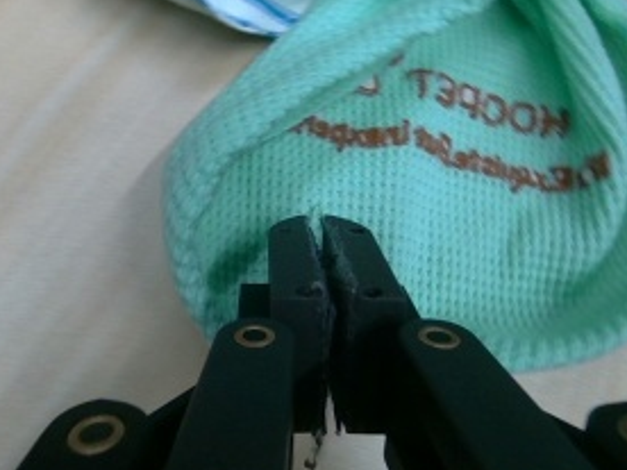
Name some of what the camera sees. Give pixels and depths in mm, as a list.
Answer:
- mint-green garment [475,171]: 109 mm

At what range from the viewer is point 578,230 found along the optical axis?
0.356ft

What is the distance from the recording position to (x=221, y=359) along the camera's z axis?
0.206 feet

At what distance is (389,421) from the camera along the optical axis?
0.074 m

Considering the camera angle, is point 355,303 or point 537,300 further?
point 537,300

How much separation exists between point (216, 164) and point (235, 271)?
0.021 m

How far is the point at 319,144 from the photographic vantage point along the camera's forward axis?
103 mm

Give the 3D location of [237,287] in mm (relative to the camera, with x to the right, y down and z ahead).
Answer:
(-15, 10, 95)

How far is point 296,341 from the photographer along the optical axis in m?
0.073

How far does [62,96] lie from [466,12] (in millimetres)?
96

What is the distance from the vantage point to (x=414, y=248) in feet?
0.337

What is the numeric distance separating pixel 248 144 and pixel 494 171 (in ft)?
0.179

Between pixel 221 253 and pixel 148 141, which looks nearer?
pixel 221 253

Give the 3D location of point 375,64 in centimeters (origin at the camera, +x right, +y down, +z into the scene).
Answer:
(1.3, -3.6, 10.6)

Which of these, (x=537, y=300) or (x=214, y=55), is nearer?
(x=537, y=300)

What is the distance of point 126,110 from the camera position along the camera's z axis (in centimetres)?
11.8

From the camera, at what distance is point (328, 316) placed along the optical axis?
0.246ft
